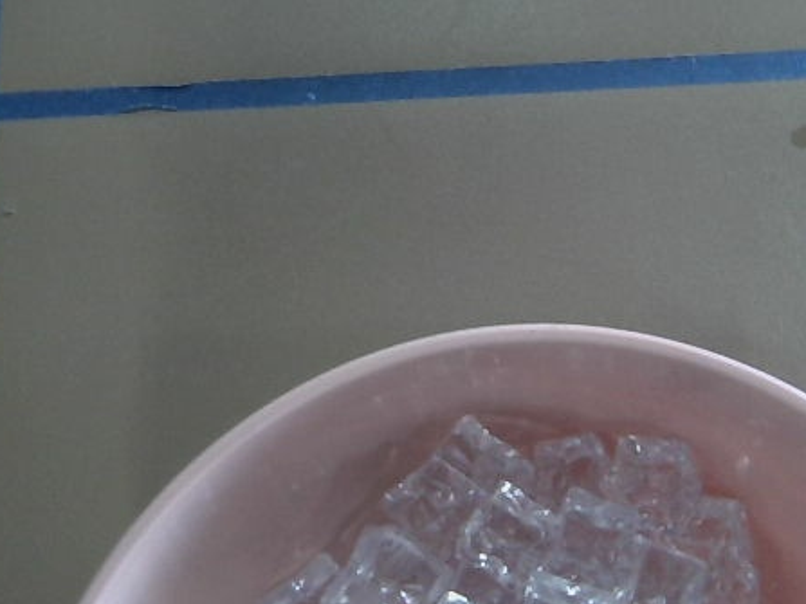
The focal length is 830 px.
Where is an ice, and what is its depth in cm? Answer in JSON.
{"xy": [570, 462], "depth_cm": 21.9}
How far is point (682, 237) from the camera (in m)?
0.27
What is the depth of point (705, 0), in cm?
28.5
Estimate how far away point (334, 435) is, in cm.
18.8
